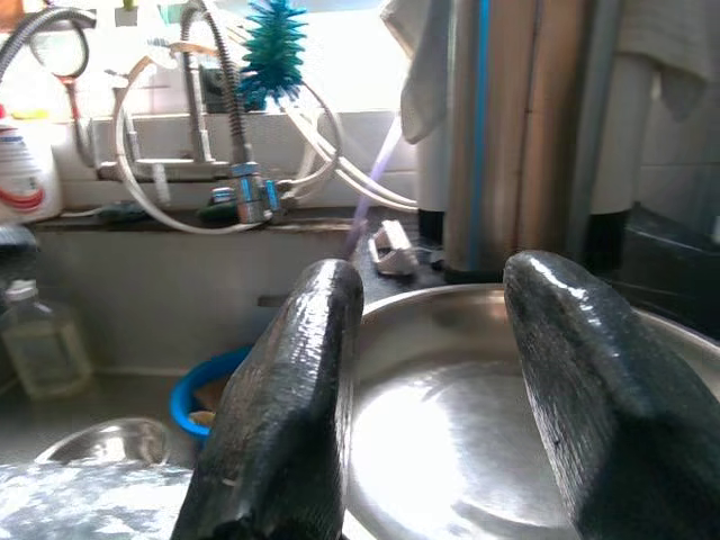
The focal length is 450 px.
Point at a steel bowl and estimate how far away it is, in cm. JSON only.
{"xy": [124, 439], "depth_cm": 47.9}
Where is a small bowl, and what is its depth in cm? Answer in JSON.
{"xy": [183, 404], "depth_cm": 52.3}
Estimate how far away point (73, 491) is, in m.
0.154
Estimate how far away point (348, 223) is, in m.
0.537
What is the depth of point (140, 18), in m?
0.485
